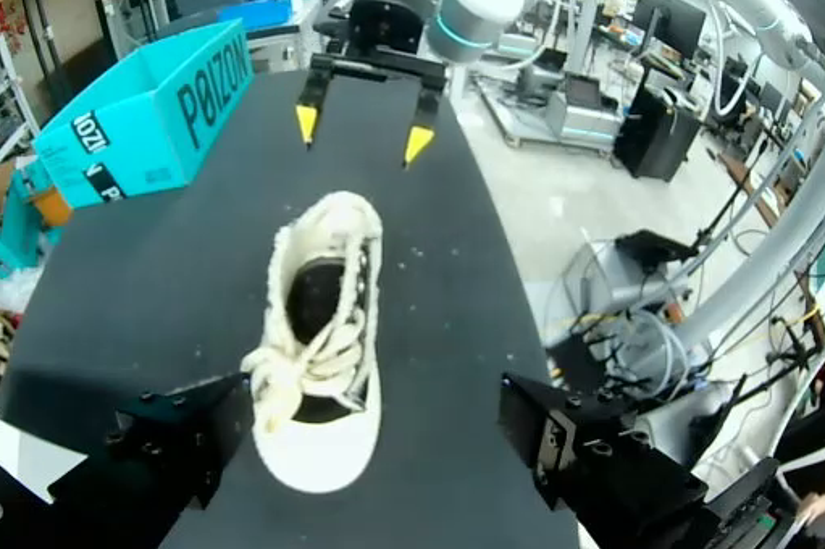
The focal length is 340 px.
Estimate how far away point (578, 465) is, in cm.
5.2
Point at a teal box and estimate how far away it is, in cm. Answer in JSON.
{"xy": [136, 134], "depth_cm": 34.5}
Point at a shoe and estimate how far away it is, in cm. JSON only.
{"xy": [312, 372], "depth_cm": 19.9}
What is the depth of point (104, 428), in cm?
21.9
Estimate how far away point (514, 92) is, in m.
2.11
